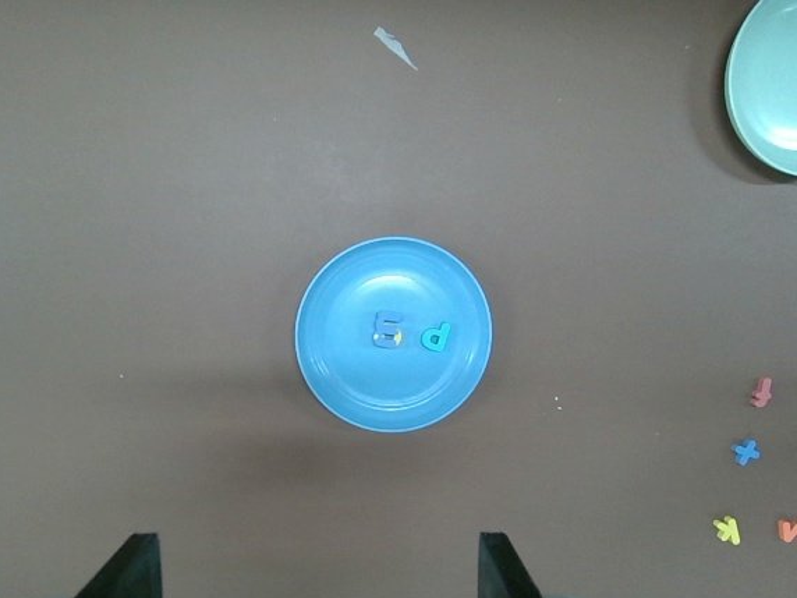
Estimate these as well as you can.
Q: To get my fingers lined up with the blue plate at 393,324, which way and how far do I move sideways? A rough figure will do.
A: Roughly 2 inches to the right for the blue plate at 393,324.
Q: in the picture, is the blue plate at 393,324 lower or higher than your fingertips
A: The blue plate at 393,324 is higher in the picture.
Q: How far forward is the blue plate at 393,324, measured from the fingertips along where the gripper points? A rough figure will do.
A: Approx. 16 inches.
